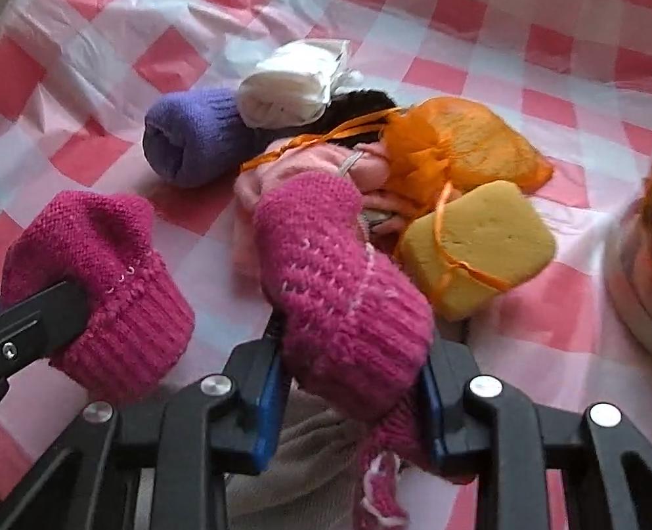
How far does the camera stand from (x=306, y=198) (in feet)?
0.360

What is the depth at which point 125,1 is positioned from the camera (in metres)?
0.261

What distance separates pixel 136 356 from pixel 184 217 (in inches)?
4.70

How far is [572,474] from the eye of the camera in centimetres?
6.5

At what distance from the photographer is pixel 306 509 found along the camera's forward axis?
0.460 ft

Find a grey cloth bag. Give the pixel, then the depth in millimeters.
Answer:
(294, 468), 137 millimeters

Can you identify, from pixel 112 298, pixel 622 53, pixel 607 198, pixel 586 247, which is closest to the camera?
pixel 112 298

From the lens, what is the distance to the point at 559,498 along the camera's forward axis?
0.132 meters

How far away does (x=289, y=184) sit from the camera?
114 millimetres

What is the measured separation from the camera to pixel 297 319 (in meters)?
0.094

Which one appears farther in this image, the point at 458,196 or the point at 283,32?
the point at 283,32

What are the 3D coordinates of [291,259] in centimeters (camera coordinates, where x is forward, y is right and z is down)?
(10.0, -0.9, -0.1)

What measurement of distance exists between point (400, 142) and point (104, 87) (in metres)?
0.250

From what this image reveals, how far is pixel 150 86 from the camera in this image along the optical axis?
297 millimetres

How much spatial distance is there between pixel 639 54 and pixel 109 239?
19.72 inches

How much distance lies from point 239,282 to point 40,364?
12.4 cm

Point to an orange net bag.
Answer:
[465,140]

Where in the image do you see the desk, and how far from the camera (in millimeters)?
(576, 87), 329 millimeters

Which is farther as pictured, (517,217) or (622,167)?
(622,167)

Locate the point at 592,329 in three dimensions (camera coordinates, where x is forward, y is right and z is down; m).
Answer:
(0.178, 0.138, 0.039)

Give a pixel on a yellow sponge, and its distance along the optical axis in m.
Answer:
(478, 245), 0.164 m
